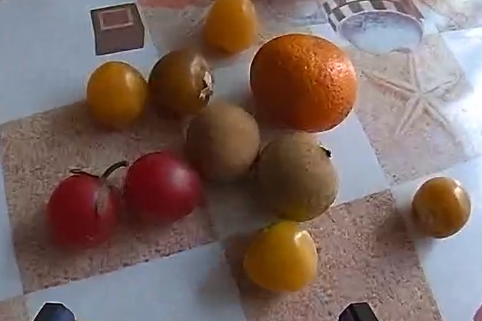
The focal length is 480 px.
**Question:** Not the length, the width: how wide is the small round yellow tomato @ (281, 256)? Roughly is fine. Say it as you would aloud.
**Answer:** Two centimetres

**Question:** Camera distance of the small round yellow tomato @ (281, 256)? Roughly is fine. Say it as you would aloud.
**Answer:** Fourteen centimetres

**Question:** Do you know how wide the red tomato @ (162, 190) is? Roughly is fine. Say it as you would aloud.
**Answer:** Two centimetres

